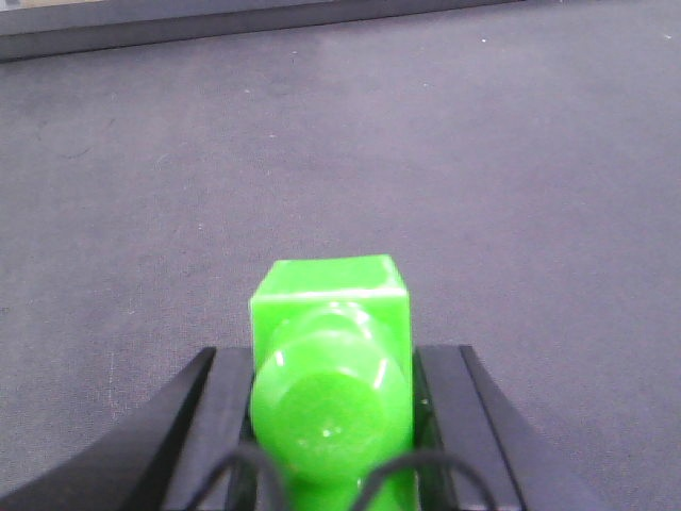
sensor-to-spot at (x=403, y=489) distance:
10 centimeters
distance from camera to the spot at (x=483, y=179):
65 centimeters
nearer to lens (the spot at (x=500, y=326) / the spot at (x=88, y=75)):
the spot at (x=500, y=326)
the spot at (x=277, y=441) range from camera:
10 centimeters
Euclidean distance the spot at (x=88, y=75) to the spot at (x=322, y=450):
85 centimeters
